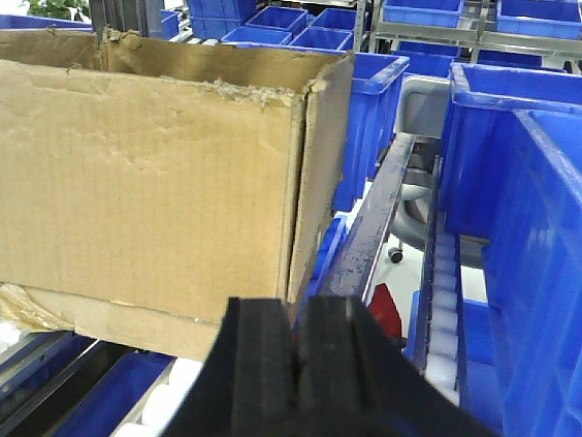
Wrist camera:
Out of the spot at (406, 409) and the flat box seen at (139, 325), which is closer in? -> spot at (406, 409)
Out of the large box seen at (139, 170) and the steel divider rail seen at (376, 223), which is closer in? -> large box
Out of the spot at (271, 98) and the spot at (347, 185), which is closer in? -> spot at (271, 98)
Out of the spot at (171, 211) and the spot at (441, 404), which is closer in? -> spot at (441, 404)
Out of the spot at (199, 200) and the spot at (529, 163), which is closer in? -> spot at (199, 200)
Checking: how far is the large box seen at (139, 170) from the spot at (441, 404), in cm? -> 26.6
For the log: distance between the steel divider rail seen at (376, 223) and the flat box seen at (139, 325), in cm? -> 30.1
